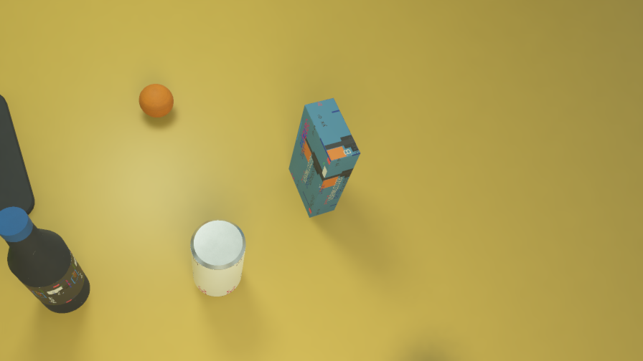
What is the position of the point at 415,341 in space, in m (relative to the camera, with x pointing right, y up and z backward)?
(0.131, -0.225, -0.783)

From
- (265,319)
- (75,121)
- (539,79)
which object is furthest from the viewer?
(539,79)

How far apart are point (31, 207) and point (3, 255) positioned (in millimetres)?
72

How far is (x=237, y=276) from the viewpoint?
2.382 ft

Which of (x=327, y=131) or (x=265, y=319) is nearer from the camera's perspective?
(x=327, y=131)

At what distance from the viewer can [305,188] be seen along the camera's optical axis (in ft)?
2.689

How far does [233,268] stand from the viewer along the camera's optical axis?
2.221ft

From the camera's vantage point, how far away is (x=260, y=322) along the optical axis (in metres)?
0.758

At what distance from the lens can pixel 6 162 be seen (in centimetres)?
79.1

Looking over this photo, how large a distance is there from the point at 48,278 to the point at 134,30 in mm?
497

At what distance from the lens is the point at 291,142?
35.37 inches

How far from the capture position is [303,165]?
0.797m

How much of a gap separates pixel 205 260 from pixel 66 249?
15.3cm

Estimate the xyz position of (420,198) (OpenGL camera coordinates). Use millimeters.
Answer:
(157, -29, -892)

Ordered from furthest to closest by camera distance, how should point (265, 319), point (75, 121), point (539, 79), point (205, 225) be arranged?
1. point (539, 79)
2. point (75, 121)
3. point (265, 319)
4. point (205, 225)

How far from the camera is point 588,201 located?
3.104 feet

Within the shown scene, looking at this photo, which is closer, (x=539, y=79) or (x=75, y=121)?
(x=75, y=121)

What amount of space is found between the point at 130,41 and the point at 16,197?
1.057ft

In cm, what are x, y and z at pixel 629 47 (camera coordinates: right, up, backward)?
(63.0, 27.2, -114.4)

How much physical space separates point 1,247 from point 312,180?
425 mm

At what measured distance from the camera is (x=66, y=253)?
61.9cm

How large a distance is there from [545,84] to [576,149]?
14.2cm
